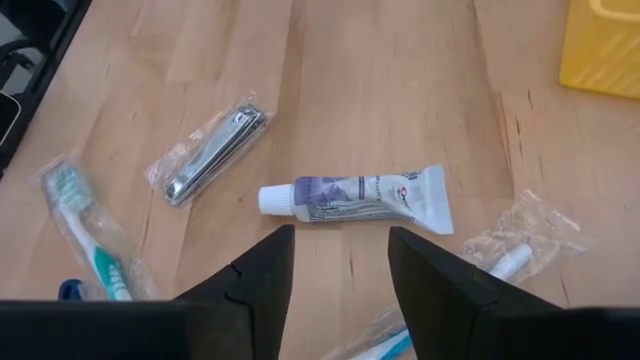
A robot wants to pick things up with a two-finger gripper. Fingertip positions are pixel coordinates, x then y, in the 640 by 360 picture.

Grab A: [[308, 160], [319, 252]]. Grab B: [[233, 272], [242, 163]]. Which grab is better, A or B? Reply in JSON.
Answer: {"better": "A", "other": "misses"}

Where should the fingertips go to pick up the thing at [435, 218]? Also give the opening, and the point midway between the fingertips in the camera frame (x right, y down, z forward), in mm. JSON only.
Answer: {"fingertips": [[348, 170], [353, 239]], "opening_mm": 41, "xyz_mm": [19, 12, 178]}

